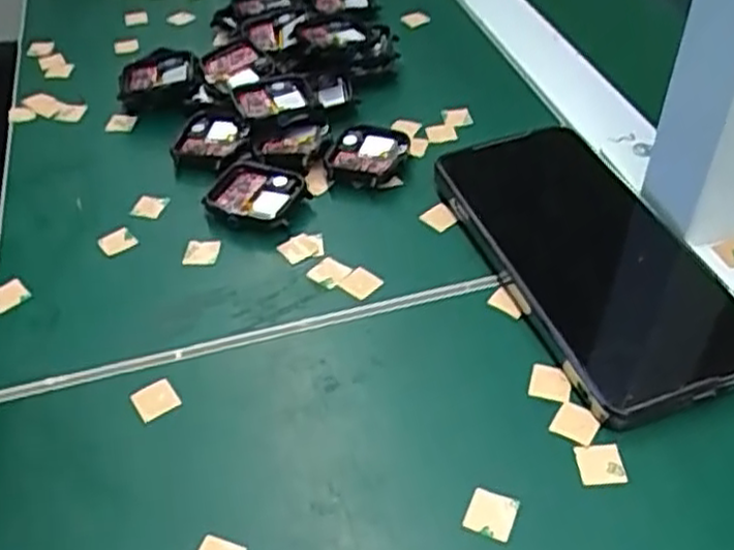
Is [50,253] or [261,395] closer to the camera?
[261,395]

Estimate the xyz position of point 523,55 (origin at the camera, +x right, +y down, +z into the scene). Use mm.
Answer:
(100, -140, 487)

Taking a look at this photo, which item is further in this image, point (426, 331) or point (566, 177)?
point (566, 177)

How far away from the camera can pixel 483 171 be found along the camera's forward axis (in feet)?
1.209

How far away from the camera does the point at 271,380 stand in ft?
0.981

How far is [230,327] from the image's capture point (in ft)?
1.056

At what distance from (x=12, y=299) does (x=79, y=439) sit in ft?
0.287

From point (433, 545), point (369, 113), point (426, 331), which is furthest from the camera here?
point (369, 113)

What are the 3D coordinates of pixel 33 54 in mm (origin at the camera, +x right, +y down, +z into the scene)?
(-217, -144, 499)

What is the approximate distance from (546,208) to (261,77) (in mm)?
185

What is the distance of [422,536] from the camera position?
0.831 feet

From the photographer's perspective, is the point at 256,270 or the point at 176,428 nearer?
the point at 176,428

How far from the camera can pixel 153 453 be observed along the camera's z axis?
0.922 feet

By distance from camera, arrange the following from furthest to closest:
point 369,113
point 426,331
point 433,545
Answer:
point 369,113 > point 426,331 > point 433,545

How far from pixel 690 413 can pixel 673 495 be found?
36mm

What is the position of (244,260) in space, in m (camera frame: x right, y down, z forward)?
(-0.057, -0.007, 0.354)

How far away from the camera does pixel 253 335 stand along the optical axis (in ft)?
1.051

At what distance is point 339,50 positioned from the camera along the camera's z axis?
1.445ft

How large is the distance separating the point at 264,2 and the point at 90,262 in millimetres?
225

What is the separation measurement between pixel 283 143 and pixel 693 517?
0.260 m

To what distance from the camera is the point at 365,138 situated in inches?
15.77

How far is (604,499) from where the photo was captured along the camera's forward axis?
0.858 feet

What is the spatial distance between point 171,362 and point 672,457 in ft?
0.636
